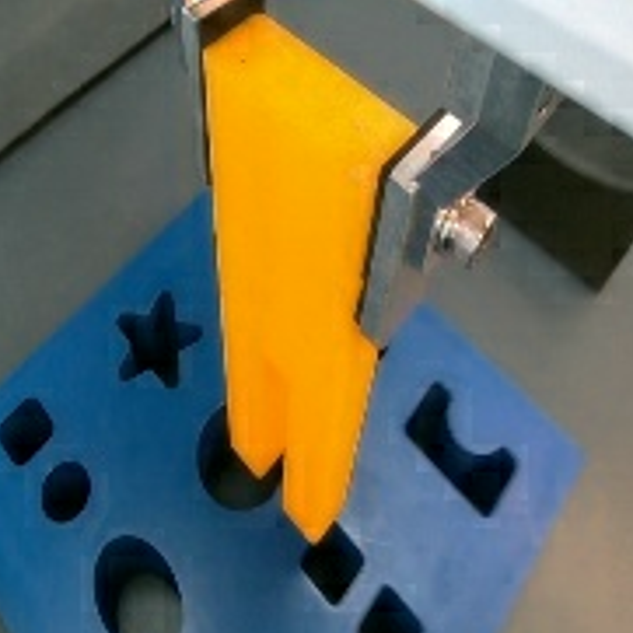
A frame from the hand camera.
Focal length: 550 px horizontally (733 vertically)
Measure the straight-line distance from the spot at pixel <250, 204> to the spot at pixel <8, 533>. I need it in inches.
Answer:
Approximately 6.8 inches
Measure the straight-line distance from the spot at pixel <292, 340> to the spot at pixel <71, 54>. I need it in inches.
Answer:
Approximately 13.4 inches
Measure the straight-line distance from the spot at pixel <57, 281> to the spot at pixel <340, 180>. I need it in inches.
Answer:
Approximately 11.2 inches
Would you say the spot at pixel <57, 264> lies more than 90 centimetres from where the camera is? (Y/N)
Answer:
N
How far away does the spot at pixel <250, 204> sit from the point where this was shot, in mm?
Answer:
Approximately 144 millimetres
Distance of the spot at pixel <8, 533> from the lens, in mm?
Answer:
Approximately 227 millimetres
